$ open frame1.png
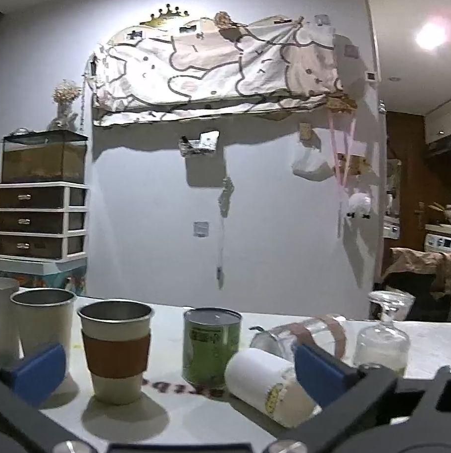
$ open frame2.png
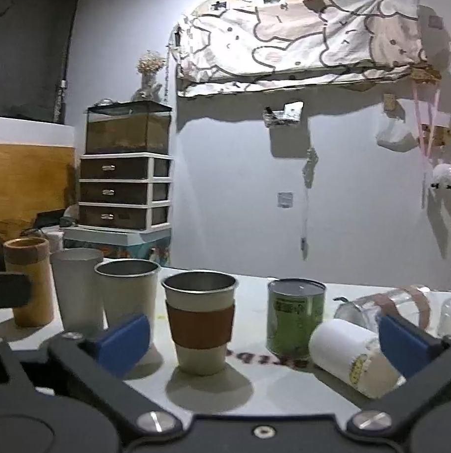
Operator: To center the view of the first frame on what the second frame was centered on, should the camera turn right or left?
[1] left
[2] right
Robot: [1] left
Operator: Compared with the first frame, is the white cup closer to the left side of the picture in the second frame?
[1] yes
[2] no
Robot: [2] no
